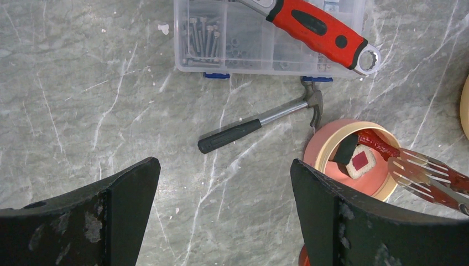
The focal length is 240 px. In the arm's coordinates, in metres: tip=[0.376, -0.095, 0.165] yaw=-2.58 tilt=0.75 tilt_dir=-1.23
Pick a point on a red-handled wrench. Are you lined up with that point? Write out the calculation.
Red-handled wrench: pixel (321, 27)
Where the gripper would land, going straight down: (204, 129)
Gap right in the image ~ 0.110 m
Gap up in the image ~ 0.109 m
Image right, in the arm's axes = (cos(yaw), sin(yaw)) = (cos(-2.58), sin(-2.58)) = (-0.846, -0.533)
Image up, in the arm's axes = (-sin(yaw), cos(yaw)) = (0.533, -0.846)
Move = gap right * image right + gap up * image up = 0.110 * (-0.846, -0.533) + 0.109 * (0.533, -0.846) = (-0.035, -0.151) m
Target = tip + move = (0.376, -0.095) + (-0.035, -0.151) = (0.341, -0.246) m
Length of the move = sqrt((-0.035)**2 + (-0.151)**2) = 0.155 m
Lined up (within 0.02 m)? 0.155 >= 0.02, so no
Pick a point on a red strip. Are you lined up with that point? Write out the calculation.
Red strip: pixel (379, 145)
Where the gripper would land, going straight down: (204, 129)
Gap right in the image ~ 0.215 m
Gap up in the image ~ -0.017 m
Image right, in the arm's axes = (cos(yaw), sin(yaw)) = (cos(-2.58), sin(-2.58)) = (-0.846, -0.533)
Image up, in the arm's axes = (-sin(yaw), cos(yaw)) = (0.533, -0.846)
Move = gap right * image right + gap up * image up = 0.215 * (-0.846, -0.533) + (-0.017) * (0.533, -0.846) = (-0.191, -0.100) m
Target = tip + move = (0.376, -0.095) + (-0.191, -0.100) = (0.185, -0.195) m
Length of the move = sqrt((-0.191)**2 + (-0.100)**2) = 0.216 m
Lined up (within 0.02 m)? 0.216 >= 0.02, so no
